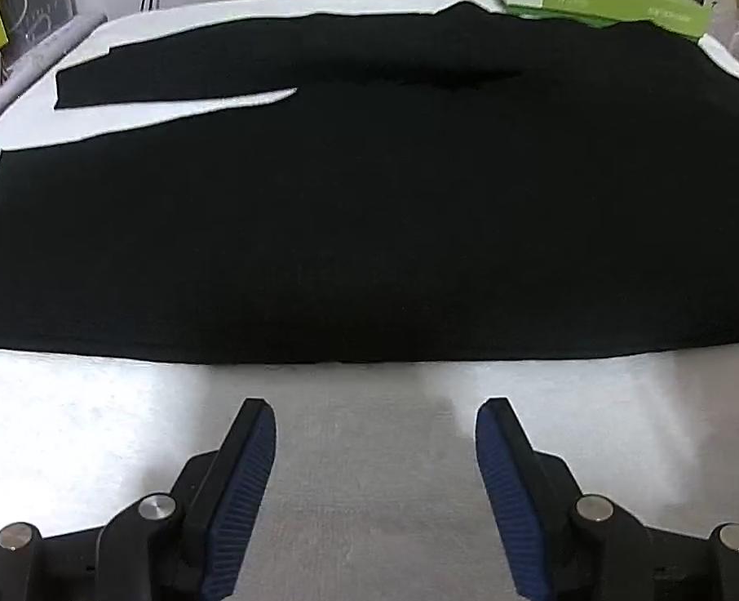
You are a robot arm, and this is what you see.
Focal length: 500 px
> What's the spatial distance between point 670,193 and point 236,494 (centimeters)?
24 centimetres.
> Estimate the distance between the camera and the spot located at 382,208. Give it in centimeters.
22 centimetres.
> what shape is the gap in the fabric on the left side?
it's a long, narrow wedge that tapers to a point toward the right.
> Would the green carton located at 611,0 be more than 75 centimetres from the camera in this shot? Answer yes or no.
No.
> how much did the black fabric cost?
i can't tell what the fabric cost from a photo.
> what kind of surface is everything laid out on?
it's a flat, pale whitish-grey surface that looks like a tabletop.
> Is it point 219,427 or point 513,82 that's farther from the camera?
Point 513,82.
